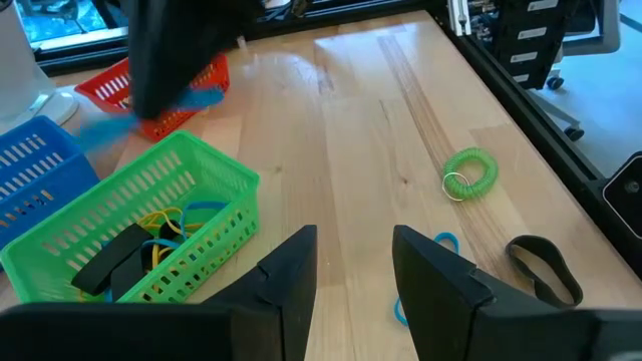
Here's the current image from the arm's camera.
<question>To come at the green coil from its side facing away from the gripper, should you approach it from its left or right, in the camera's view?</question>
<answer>right</answer>
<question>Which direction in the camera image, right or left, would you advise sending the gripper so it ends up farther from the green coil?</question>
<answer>left</answer>
